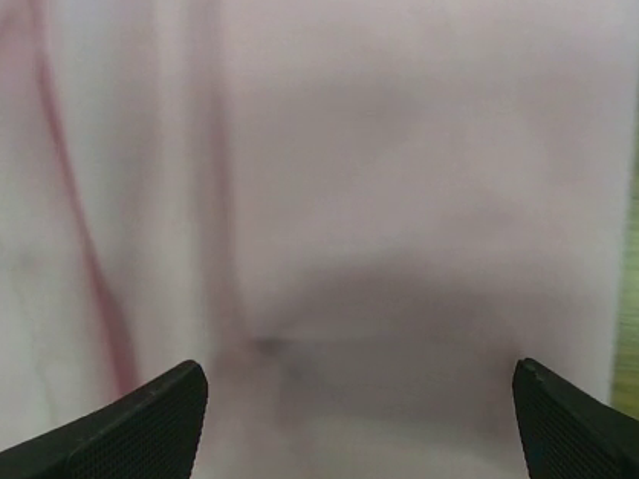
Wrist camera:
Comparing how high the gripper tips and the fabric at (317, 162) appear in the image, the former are lower.
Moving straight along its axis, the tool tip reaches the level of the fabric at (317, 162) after 3.9 centimetres.
